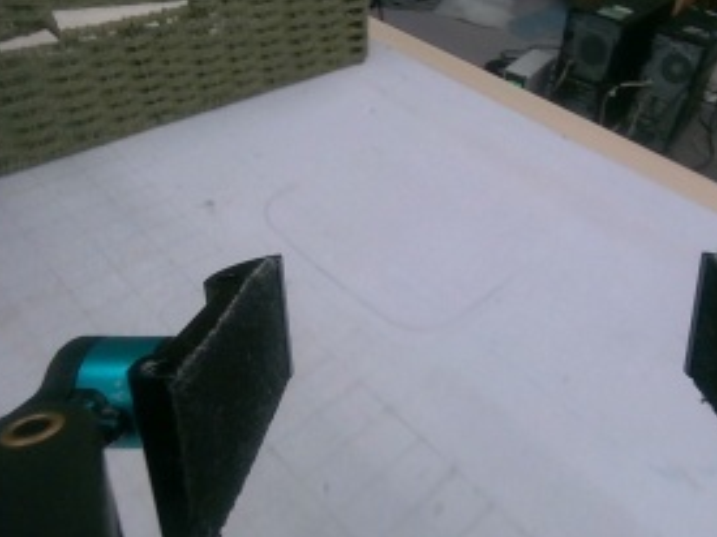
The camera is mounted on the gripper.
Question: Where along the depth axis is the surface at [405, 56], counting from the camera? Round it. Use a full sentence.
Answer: In camera coordinates, the surface at [405, 56] has a depth of 0.52 m.

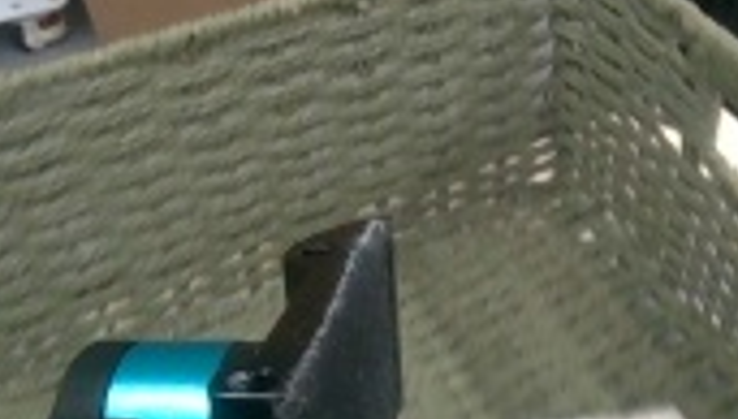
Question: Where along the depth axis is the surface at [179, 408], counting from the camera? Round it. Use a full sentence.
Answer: In camera coordinates, the surface at [179, 408] has a depth of 0.08 m.

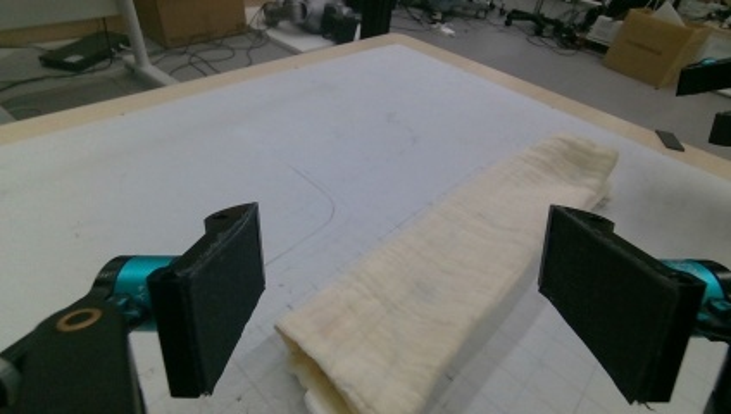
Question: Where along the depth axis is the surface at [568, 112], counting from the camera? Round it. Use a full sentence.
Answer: In camera coordinates, the surface at [568, 112] has a depth of 0.48 m.

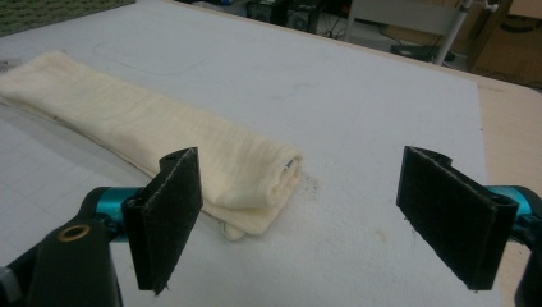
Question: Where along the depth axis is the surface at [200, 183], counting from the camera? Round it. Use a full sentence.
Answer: In camera coordinates, the surface at [200, 183] has a depth of 0.11 m.

